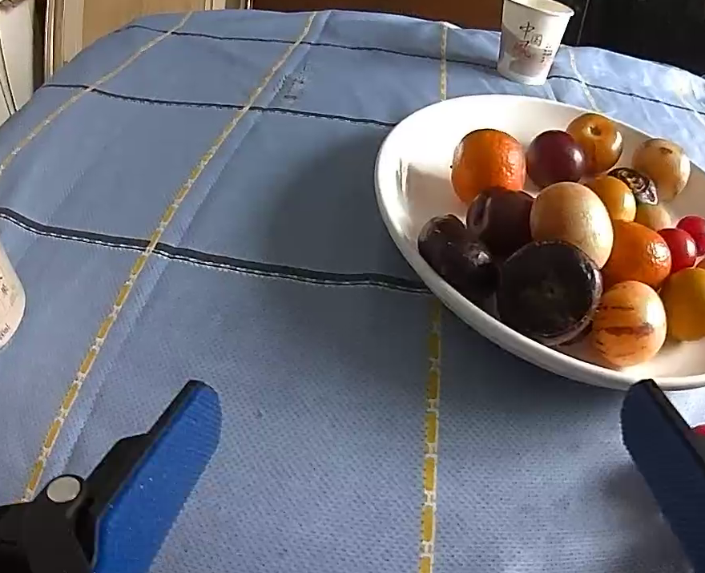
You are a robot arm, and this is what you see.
[request] For this image, determine the depth of the surface at (50,27). [centimetres]
[reply] Seen from the camera, the surface at (50,27) lies at a depth of 108.9 cm.
[request] Hey, which is nearer the camera, the surface at (368,368) or the surface at (501,464)?
[reply] Looking at the surface at (368,368) and the surface at (501,464), the camera sits closer to the surface at (501,464).
[request] Let me know the depth of the surface at (317,363). [centimetres]
[reply] In camera coordinates, the surface at (317,363) has a depth of 21.4 cm.
[request] camera to the surface at (507,171) distance pls
[centimetres]
[reply] Measured from the camera, the surface at (507,171) is 24.7 cm away.
